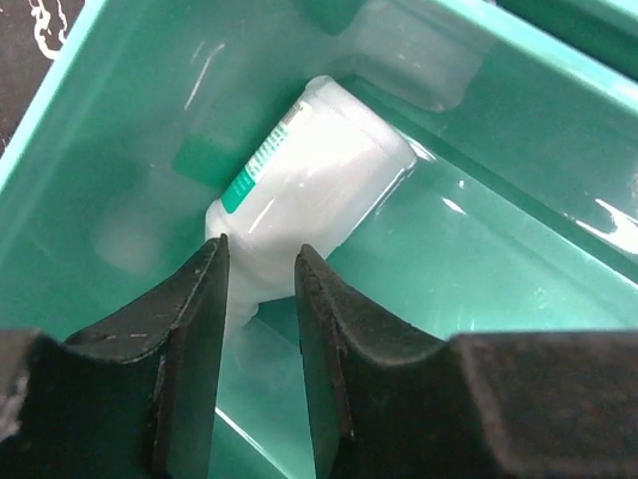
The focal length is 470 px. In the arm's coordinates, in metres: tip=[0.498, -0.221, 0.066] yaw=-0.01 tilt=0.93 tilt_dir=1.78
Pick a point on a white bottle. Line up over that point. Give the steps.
White bottle: at (330, 161)
Spot straight below the gripper: (260, 254)
Error right in the picture ≈ 0.023 m
Error up in the picture ≈ 0.029 m
Picture right, in the arm's axes = (cos(yaw), sin(yaw)) = (cos(-0.01), sin(-0.01)) = (1.000, -0.010)
Picture up, in the arm's axes = (-sin(yaw), cos(yaw)) = (0.010, 1.000)
Move = error right * picture right + error up * picture up = 0.023 * (1.000, -0.010) + 0.029 * (0.010, 1.000) = (0.023, 0.029) m
Goal = tip + move = (0.498, -0.221) + (0.023, 0.029) = (0.521, -0.192) m
Distance to move = sqrt(0.023^2 + 0.029^2) = 0.037 m
Lined up before moving (within 0.02 m)? 0.037 >= 0.02, so no
